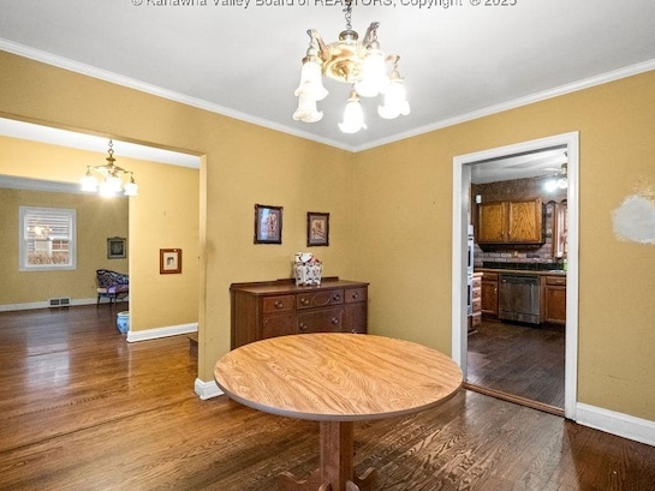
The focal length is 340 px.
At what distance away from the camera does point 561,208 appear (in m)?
5.64

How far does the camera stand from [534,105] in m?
2.79

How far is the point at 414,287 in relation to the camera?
11.8 ft

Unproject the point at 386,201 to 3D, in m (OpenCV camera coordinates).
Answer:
(0.67, -0.51, 3.88)

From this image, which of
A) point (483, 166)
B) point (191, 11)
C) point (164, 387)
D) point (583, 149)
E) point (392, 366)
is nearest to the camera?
point (392, 366)

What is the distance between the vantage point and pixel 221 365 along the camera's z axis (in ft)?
4.87

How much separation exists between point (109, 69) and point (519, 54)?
2.79 meters

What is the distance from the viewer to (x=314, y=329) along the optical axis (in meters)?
3.15

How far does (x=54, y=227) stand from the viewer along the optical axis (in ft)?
24.4

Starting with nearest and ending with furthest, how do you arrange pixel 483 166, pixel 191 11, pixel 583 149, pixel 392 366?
pixel 392 366
pixel 191 11
pixel 583 149
pixel 483 166

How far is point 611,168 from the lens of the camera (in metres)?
2.43

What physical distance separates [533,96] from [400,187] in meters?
1.41

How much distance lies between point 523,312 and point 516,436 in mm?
3664

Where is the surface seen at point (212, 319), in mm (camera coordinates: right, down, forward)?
(-1039, 671, 3019)

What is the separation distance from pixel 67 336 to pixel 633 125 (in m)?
6.76

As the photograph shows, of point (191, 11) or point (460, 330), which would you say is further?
point (460, 330)

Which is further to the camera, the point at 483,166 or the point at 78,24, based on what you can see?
the point at 483,166

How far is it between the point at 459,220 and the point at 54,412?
3.77m

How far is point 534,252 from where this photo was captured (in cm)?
591

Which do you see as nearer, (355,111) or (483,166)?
(355,111)

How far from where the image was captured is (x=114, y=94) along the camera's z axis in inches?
98.1

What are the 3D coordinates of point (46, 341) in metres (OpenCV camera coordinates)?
(-3.88, 1.33, 4.60)

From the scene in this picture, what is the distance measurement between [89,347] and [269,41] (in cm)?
439
